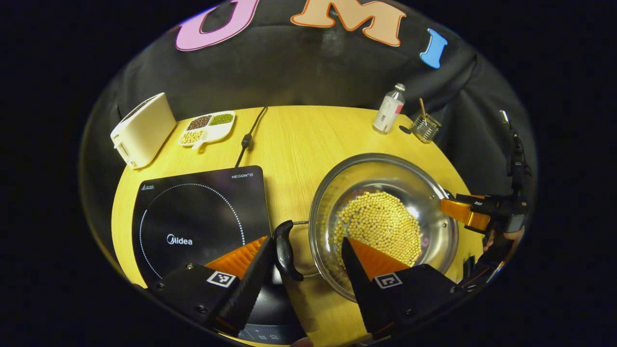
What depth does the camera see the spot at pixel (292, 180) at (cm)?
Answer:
From the lens, the spot at pixel (292, 180) is about 27.7 centimetres away.
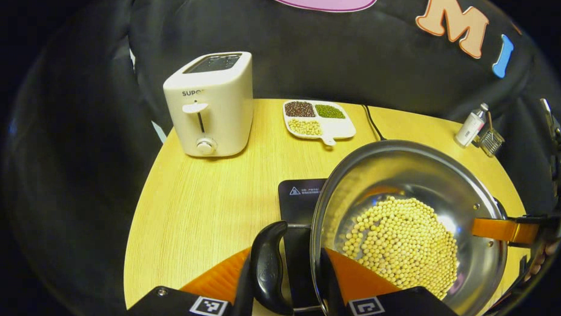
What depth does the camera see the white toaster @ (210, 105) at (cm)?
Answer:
From the lens, the white toaster @ (210, 105) is about 25.3 centimetres away.
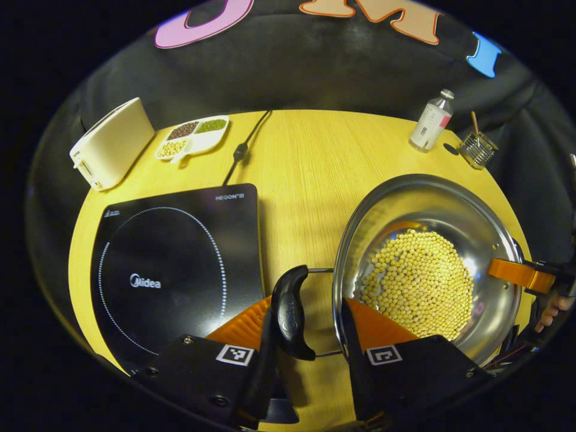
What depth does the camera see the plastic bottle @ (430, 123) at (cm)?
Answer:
From the lens, the plastic bottle @ (430, 123) is about 26.3 centimetres away.
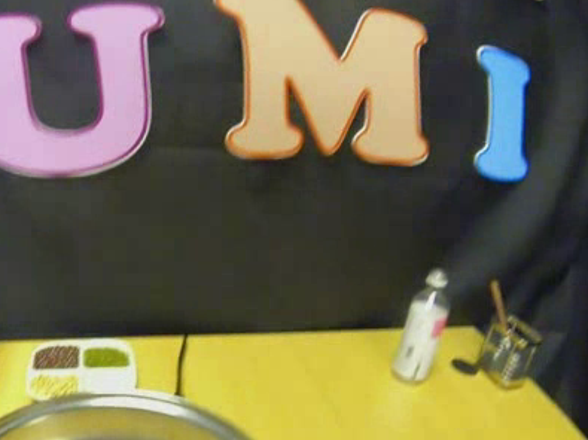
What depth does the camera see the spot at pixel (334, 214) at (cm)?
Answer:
From the lens, the spot at pixel (334, 214) is about 76.2 centimetres away.
